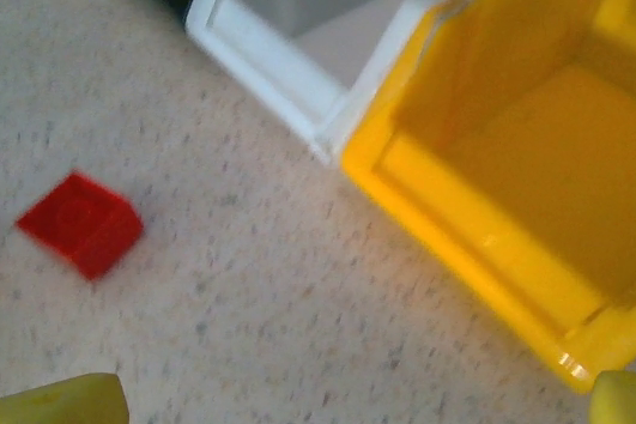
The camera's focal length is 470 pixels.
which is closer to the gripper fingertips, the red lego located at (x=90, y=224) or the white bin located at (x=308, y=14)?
The red lego.
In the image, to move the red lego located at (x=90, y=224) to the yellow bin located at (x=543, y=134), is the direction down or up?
Up.
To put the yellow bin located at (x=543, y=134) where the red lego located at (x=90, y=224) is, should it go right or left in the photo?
Left.
